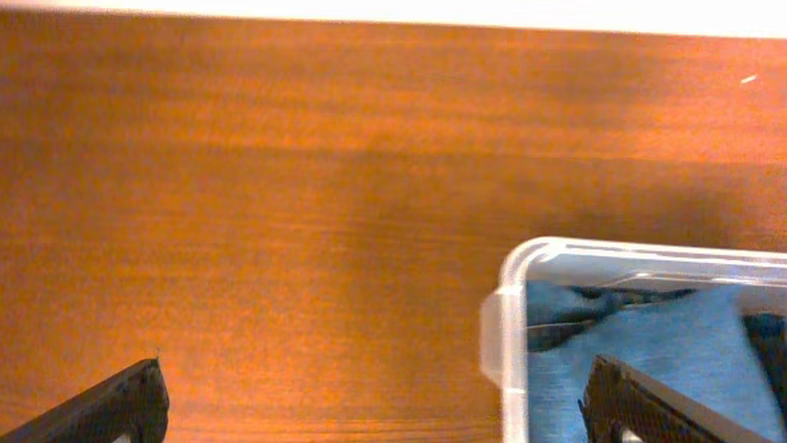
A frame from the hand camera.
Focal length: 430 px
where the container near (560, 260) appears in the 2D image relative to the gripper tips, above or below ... Above
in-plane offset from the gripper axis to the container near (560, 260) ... Right: 11cm; down: 6cm
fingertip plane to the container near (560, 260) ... 16cm
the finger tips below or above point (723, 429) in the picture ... Above
